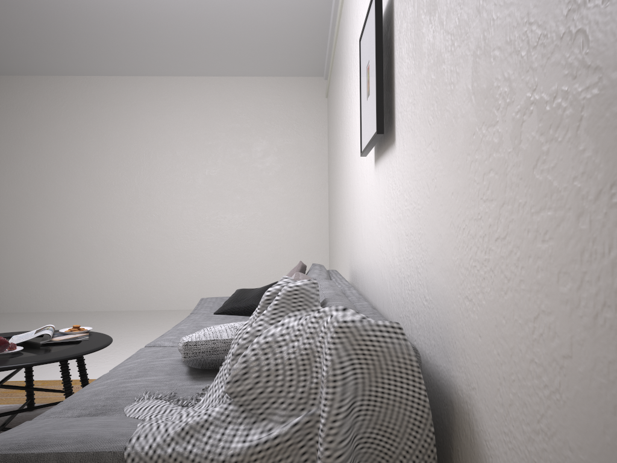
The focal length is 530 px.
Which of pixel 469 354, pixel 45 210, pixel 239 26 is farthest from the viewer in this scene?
pixel 45 210

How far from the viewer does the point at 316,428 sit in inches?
46.1

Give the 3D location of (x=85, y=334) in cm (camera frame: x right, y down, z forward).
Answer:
(-131, 55, 285)

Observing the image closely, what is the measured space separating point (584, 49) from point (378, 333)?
74 cm

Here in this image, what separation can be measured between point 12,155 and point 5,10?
259 cm

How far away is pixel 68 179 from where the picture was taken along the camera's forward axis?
7.28 metres

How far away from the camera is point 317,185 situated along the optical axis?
744cm

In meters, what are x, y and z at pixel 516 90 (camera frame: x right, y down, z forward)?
(0.31, -0.23, 0.87)

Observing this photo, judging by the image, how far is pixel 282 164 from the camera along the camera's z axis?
7419 mm

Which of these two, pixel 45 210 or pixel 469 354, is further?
pixel 45 210

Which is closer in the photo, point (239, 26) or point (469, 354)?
point (469, 354)

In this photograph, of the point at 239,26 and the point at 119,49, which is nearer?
the point at 239,26

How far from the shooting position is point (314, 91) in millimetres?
7455

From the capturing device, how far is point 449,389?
1.30 metres

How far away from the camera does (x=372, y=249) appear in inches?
107

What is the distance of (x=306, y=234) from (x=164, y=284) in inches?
81.6

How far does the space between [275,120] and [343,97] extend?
3065mm

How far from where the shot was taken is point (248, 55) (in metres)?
6.57

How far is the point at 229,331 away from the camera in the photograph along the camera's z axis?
6.49 ft

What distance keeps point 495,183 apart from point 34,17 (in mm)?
5862

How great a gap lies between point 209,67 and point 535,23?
22.2 feet

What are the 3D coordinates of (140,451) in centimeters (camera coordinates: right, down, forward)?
(-41, 47, 115)

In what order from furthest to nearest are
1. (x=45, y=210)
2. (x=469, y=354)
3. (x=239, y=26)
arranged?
(x=45, y=210) > (x=239, y=26) > (x=469, y=354)
